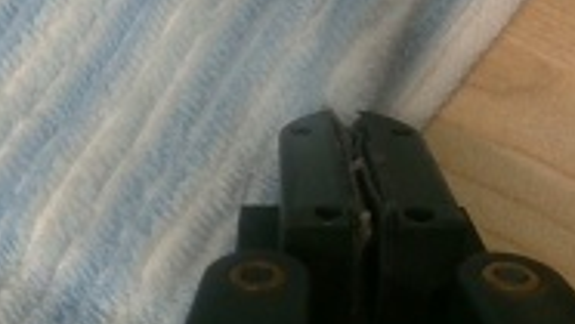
Of the towel near x=10, y=4 and pixel x=248, y=322, the shallower in depth is pixel x=248, y=322.
In this photo, of pixel x=431, y=300 and the narrower strip near x=156, y=38, the more distant one is the narrower strip near x=156, y=38.
The direct distance between the towel near x=10, y=4 and the narrower strip near x=156, y=38 works out to 27 millimetres.
In camera coordinates, pixel x=227, y=205 has a depth of 96 millimetres.
Seen from the camera, pixel x=517, y=211 lies at a depth of 115 millimetres.
